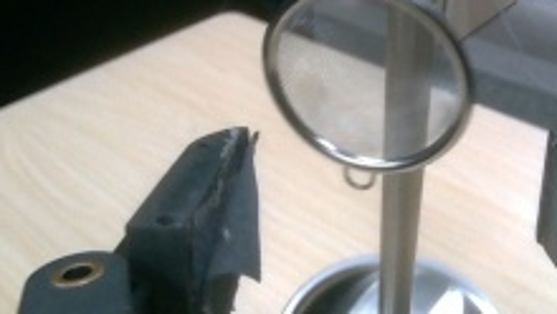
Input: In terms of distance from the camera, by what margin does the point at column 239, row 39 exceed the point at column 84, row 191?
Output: That's about 7.9 inches.
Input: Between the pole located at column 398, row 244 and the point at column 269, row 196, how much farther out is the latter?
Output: My estimate is 7.3 inches.
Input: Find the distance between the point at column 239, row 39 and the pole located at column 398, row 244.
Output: It's about 18.4 inches.
